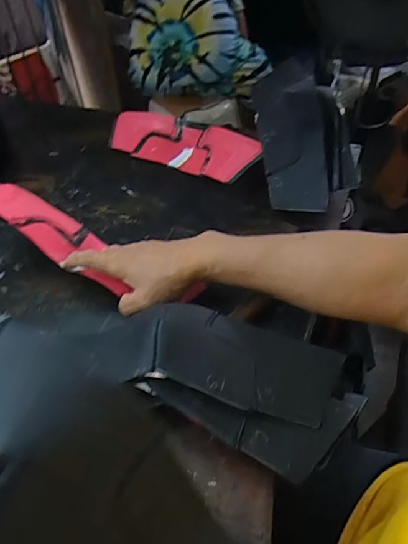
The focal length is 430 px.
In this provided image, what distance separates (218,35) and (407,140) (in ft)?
2.403

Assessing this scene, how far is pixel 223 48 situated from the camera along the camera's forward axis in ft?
4.087

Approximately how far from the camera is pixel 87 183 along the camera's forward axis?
0.688m

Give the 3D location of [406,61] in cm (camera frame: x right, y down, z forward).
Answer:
(60.2, -62.4, 126.5)

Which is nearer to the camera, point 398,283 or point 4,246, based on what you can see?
point 398,283

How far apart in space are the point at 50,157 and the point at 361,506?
70.1 cm

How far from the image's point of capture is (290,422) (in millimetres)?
327

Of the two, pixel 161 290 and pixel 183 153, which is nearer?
pixel 161 290

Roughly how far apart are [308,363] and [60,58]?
2332 mm

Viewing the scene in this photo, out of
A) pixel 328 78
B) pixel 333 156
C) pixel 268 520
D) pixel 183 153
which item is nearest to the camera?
pixel 268 520

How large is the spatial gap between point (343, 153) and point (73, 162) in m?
0.452

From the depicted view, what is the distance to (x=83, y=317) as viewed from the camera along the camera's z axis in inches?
18.50

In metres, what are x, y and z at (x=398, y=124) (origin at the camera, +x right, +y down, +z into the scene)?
(0.636, -0.482, 1.393)

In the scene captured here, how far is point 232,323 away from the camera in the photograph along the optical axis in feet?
1.230

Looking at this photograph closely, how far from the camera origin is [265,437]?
320 mm

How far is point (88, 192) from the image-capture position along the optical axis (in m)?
0.665

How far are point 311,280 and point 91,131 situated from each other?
1.962 feet

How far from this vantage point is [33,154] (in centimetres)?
76.0

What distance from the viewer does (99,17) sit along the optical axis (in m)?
1.393

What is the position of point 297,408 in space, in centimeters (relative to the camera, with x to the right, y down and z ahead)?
(7.3, 10.7, 33.3)

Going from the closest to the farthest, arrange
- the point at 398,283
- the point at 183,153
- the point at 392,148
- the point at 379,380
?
1. the point at 398,283
2. the point at 183,153
3. the point at 379,380
4. the point at 392,148

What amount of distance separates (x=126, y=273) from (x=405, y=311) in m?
0.267

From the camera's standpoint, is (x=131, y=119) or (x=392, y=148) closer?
(x=131, y=119)
